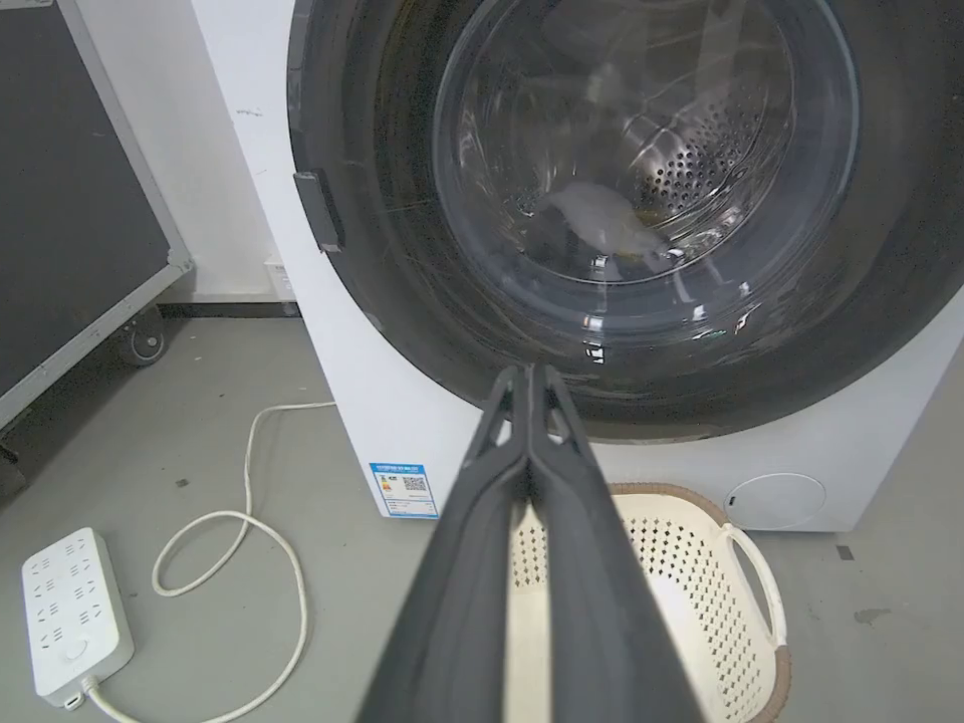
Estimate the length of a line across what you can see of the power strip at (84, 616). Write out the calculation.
Real size: about 11.7 cm
Edge pixels: (28, 632), (122, 607)
Size in pixels = sqrt((122 - 28)^2 + (632 - 607)^2) = 97 px
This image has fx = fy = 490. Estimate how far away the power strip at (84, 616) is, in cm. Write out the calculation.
Distance = focal length * real size / size in pixels = 490 * 11.7 / 97 = 59.1 cm
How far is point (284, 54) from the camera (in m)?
0.336
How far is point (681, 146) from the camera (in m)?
0.395
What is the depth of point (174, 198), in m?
1.023
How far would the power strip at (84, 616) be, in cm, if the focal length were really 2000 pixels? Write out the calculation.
Distance = focal length * real size / size in pixels = 2000 * 11.7 / 97 = 241.2 cm
